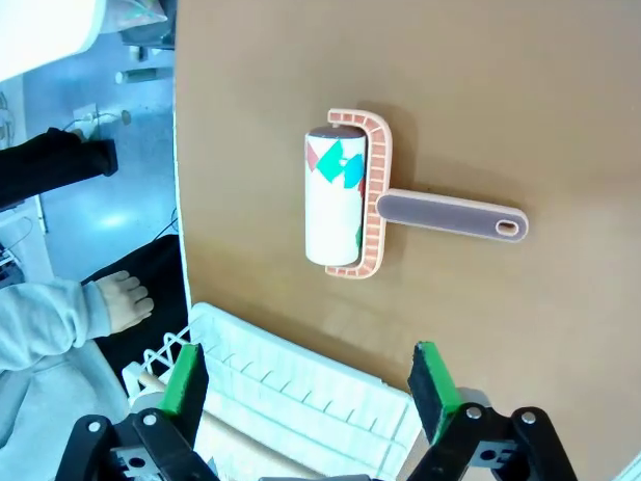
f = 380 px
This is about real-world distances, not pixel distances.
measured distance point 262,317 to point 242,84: 26.3 centimeters.
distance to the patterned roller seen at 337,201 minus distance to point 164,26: -52.4 centimeters.
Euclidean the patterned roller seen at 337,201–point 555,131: 17.2 centimeters.
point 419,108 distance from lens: 26.7 centimeters.
